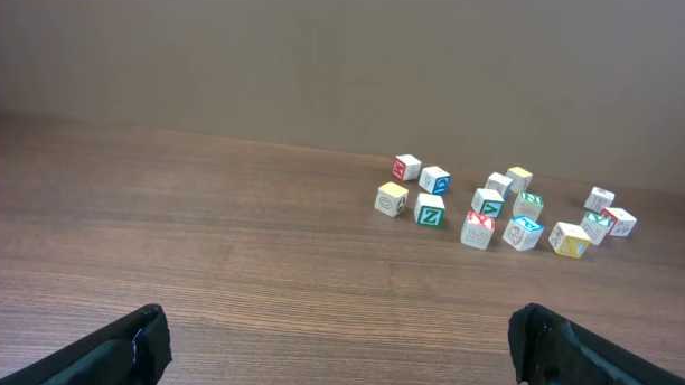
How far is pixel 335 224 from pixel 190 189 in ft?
0.622

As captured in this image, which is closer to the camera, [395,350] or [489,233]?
[395,350]

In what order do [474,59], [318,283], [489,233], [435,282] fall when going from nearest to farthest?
[318,283] → [435,282] → [489,233] → [474,59]

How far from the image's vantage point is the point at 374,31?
54.3 centimetres

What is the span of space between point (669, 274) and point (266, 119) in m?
0.602

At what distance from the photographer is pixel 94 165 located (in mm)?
486

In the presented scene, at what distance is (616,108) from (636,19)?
0.135 meters

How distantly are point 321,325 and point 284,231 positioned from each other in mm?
135

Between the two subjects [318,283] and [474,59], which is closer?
[318,283]

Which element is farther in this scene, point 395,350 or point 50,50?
point 50,50

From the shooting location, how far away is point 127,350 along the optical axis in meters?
0.078

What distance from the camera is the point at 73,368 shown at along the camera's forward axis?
0.209 ft

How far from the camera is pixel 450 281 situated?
376 mm

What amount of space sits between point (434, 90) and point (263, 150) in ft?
0.966

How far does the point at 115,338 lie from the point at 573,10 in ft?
2.184

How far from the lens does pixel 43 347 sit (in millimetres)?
257

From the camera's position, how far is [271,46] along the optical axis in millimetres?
555

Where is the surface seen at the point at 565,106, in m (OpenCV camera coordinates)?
(0.372, -0.143, 0.597)

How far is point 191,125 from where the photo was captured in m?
0.617

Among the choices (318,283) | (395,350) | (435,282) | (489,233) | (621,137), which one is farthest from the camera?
(621,137)

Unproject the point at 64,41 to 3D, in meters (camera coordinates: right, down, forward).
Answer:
(-0.425, -0.230, 0.556)

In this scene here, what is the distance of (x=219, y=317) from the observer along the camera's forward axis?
0.300 meters

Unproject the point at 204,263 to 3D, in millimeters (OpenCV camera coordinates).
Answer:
(-133, 69, 351)
